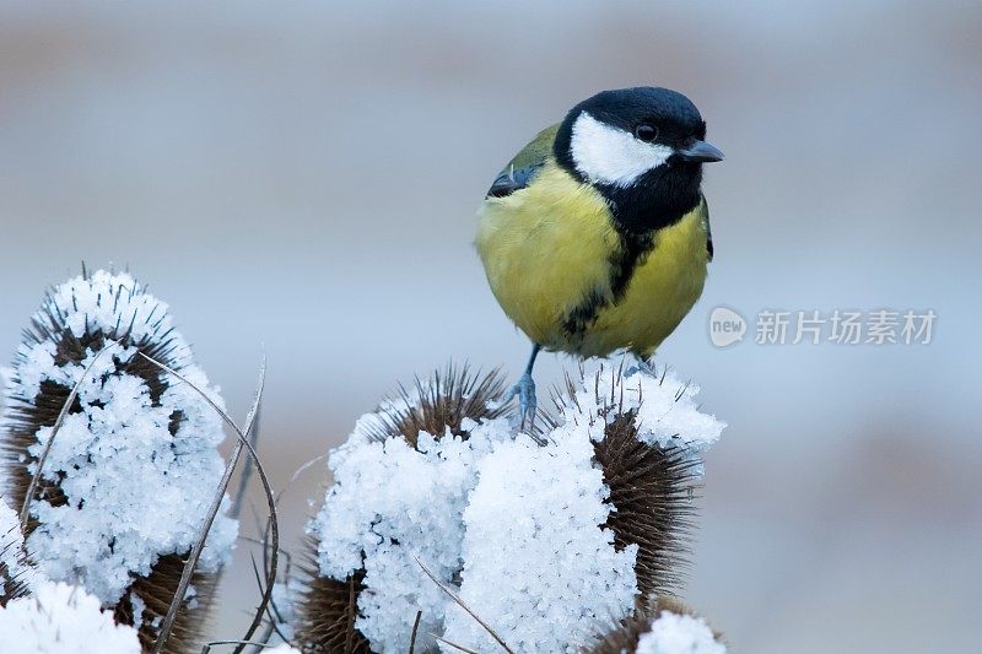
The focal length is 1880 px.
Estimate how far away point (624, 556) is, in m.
0.397
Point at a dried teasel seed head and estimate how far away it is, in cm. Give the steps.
Location: (373, 430)
Edges: (307, 650), (459, 366)
Apparent span = sqrt((459 - 307)^2 + (650 - 366)^2) = 322 px
Physical span: about 7.6 cm
Depth = focal length * physical span / apparent span = 1880 * 7.6 / 322 = 44.4 cm
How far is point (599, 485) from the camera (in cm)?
40.1
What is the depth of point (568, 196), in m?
0.605
